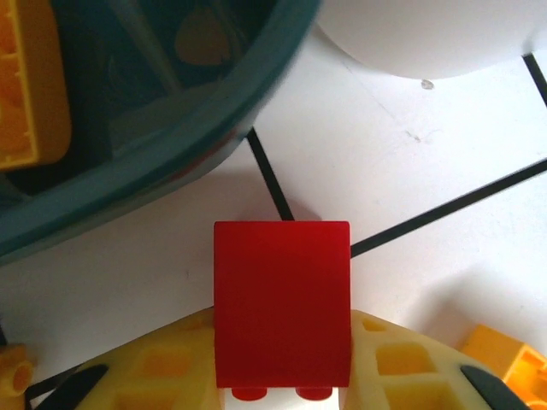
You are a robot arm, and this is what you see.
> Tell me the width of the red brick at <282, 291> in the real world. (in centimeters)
3.0 centimeters
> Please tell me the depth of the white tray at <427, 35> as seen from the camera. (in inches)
4.3 inches
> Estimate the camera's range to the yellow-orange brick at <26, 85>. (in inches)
3.4 inches
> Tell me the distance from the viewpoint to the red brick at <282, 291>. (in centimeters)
7.5 centimeters
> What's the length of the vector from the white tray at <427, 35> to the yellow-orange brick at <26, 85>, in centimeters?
11.9 centimeters
